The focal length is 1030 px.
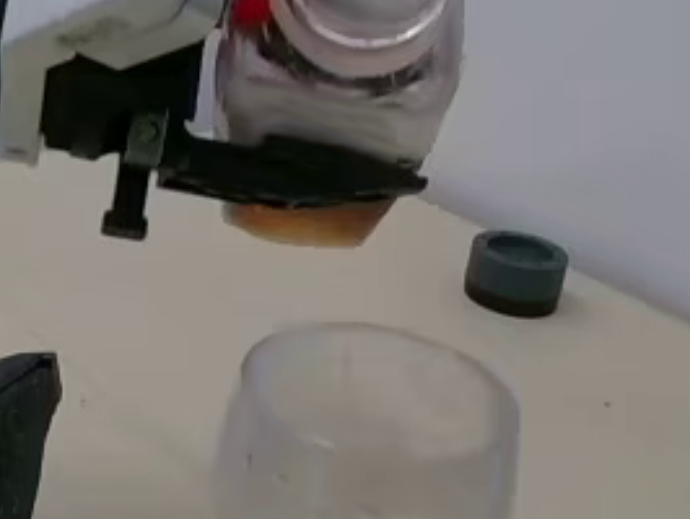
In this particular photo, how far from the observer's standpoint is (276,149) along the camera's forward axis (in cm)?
25.8

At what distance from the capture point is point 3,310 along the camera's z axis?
0.563 meters

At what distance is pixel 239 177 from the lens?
0.853 ft

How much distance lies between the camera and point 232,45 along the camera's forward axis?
245 mm

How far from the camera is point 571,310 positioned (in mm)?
704

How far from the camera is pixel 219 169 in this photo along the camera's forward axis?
0.259m

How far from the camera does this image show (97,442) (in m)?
0.457

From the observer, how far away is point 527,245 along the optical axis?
0.713 metres

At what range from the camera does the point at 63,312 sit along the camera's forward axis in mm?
571
